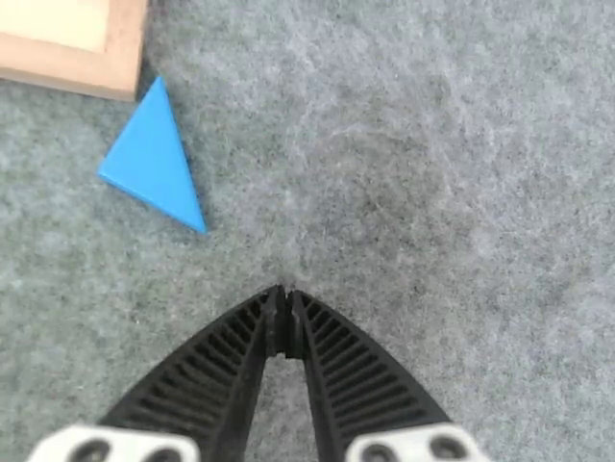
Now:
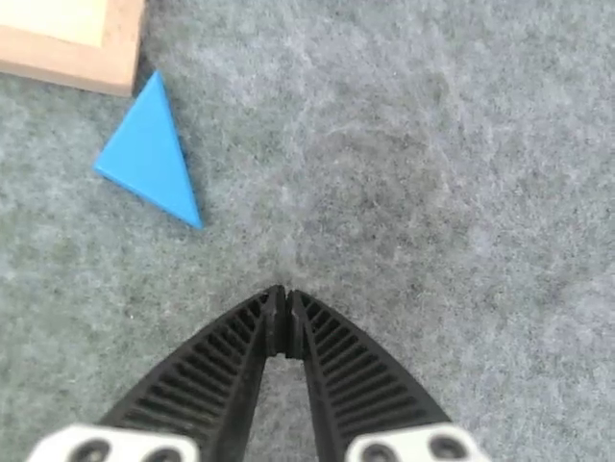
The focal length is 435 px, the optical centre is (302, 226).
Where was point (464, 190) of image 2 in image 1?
[466, 192]
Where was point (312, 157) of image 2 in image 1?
[315, 160]
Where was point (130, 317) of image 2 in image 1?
[136, 322]
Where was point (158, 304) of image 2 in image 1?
[163, 309]
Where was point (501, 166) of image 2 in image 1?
[502, 167]
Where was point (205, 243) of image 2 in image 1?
[209, 248]
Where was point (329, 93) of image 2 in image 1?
[330, 96]
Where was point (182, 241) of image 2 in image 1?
[186, 245]
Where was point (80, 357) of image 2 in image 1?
[87, 363]
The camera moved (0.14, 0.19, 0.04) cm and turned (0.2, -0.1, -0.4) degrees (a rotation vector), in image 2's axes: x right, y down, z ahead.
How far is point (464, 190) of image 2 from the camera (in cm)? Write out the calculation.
Match in image 1: (466, 192)
Lens distortion: small
Corrected for the turn = (466, 192) rotated by (-0.2, 0.1, 0.4) degrees = (467, 195)
Shift in y = 195 − 190 = 5 px, too small to triangulate
Estimated depth ≈ 17.8 cm
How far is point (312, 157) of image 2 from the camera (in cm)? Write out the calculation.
Match in image 1: (315, 160)
Lens distortion: small
Corrected for the turn = (315, 160) rotated by (-0.2, 0.1, 0.4) degrees = (316, 162)
Shift in y = 162 − 157 = 5 px, too small to triangulate
Estimated depth ≈ 15.7 cm
